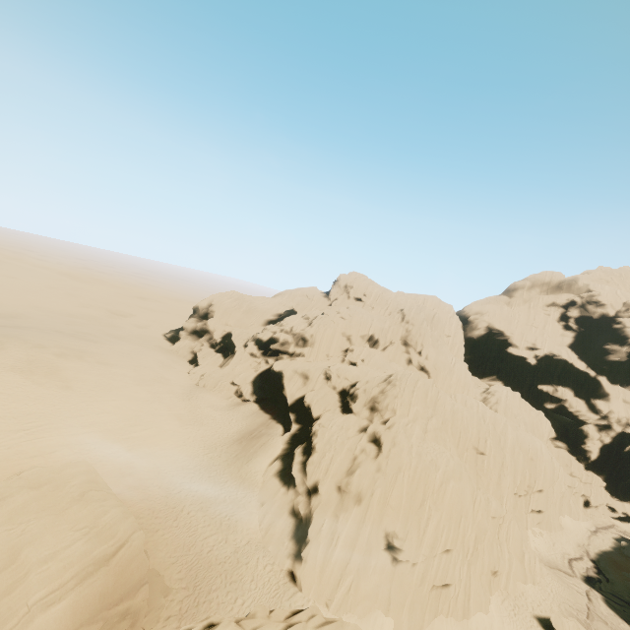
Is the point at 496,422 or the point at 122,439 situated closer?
the point at 122,439

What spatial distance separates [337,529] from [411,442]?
1012 cm

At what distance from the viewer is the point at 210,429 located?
127 ft

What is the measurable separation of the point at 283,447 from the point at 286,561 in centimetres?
1298

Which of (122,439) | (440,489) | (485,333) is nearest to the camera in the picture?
(440,489)

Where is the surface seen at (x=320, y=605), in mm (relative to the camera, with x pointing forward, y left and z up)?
(20547, -353, -18974)

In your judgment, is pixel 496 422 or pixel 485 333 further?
pixel 485 333

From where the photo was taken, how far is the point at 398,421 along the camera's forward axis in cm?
3150

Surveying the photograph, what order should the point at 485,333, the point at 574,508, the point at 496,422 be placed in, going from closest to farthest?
the point at 496,422 → the point at 574,508 → the point at 485,333

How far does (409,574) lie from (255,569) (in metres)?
11.4

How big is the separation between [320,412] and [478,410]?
2352cm

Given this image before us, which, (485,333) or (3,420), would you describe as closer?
(3,420)

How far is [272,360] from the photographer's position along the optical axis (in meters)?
54.8

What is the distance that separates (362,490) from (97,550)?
17.8m

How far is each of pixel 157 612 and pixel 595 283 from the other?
91625mm

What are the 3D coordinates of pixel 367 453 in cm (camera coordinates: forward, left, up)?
(2886, -482, -1267)

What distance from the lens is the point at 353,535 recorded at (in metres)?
23.4

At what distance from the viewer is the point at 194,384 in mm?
51906

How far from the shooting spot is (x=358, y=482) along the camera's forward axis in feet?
85.7

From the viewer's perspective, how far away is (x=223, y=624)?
352 inches

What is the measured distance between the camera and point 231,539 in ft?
78.5

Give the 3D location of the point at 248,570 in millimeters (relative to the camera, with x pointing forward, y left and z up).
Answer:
(21891, 4618, -17752)

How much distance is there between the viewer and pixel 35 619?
43.4 feet
